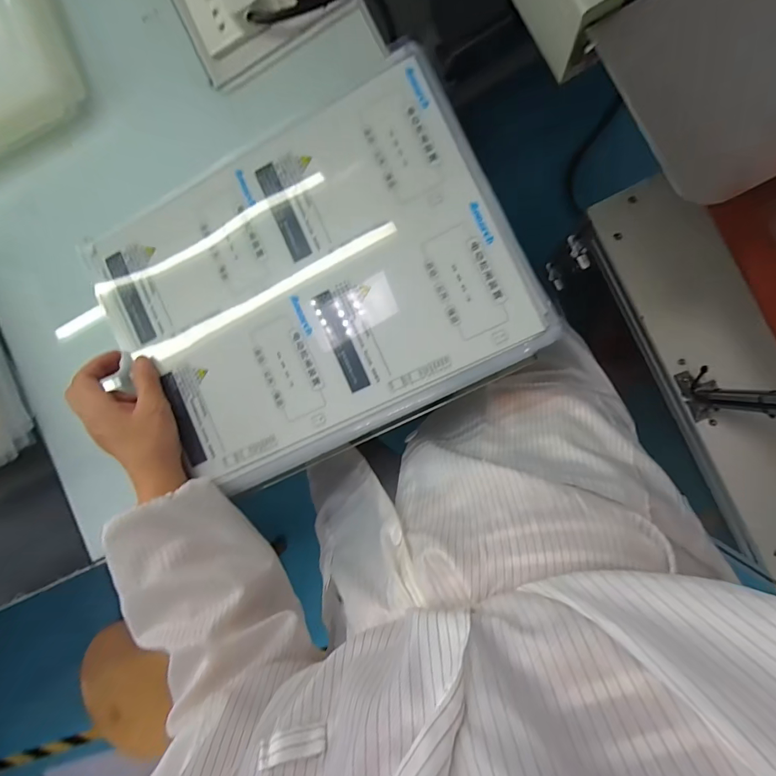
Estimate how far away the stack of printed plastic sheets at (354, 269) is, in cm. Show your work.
Edge pixels: (121, 349), (480, 165)
True size ≈ 38.1 cm
Size in pixels = √((480 − 121)² + (349 − 165)²) = 403 px
Focal length ≈ 400 px
Distance from the camera = focal length × true size ÷ size in pixels = 400 × 38.1 ÷ 403 = 37.8 cm
